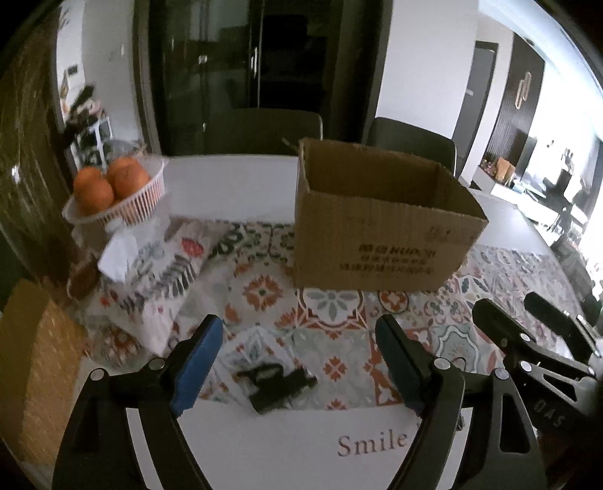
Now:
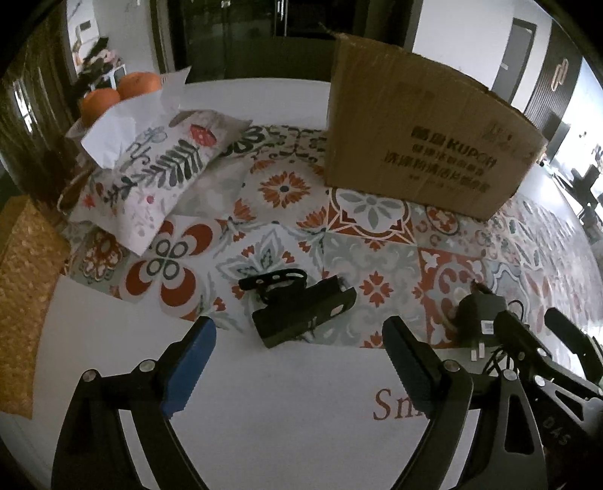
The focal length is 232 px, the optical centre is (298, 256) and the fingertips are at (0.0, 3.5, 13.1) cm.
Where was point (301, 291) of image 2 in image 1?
[280, 380]
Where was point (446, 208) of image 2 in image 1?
[397, 290]
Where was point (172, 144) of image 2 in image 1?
[169, 260]
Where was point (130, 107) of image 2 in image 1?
[131, 231]
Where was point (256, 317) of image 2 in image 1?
[251, 397]
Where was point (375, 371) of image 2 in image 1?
[337, 425]
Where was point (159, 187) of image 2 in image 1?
[166, 299]
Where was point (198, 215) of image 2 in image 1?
[197, 316]
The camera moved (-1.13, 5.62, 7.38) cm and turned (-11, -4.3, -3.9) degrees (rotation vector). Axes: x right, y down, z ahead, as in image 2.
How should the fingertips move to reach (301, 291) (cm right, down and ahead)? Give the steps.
In image 1: (280, 380)
Lens distortion: too large to triangulate
Depth ≈ 15.0 cm
Right of the camera = (x − centre x) × depth / focal length = (301 − 298) × 15.0 / 232 = 0.2 cm
Down from the camera = (y − centre y) × depth / focal length = (291 − 256) × 15.0 / 232 = 2.3 cm
Offset = (right, down, depth) − fingertips = (0.2, 2.3, 15.0) − (0.0, 3.5, 13.1) = (0.2, -1.2, 1.9) cm
Would the fingertips close on that exact spot? no
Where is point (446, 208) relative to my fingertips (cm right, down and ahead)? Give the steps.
In image 1: (397, 290)
Lens distortion: too large to triangulate
Depth ≈ 23.0 cm
Right of the camera ≈ 17.3 cm
Down from the camera ≈ -5.6 cm
Offset = (right, down, depth) − fingertips = (17.3, -5.6, 23.0) − (0.0, 3.5, 13.1) = (17.3, -9.1, 9.9) cm
Would the fingertips close on that exact spot? no
